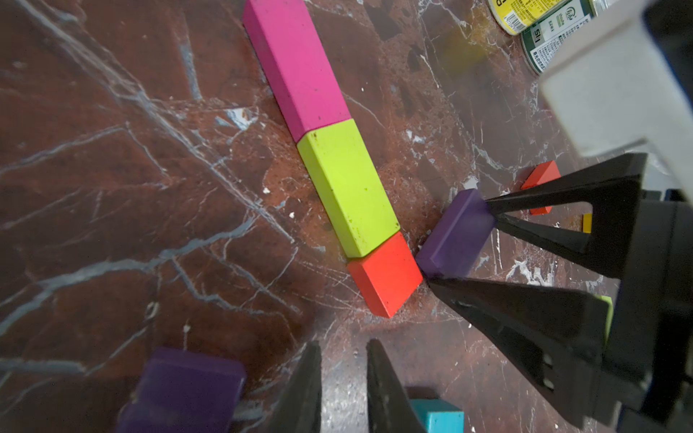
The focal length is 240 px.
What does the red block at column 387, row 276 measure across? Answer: 0.033 metres
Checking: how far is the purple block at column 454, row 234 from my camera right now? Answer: 0.146 metres
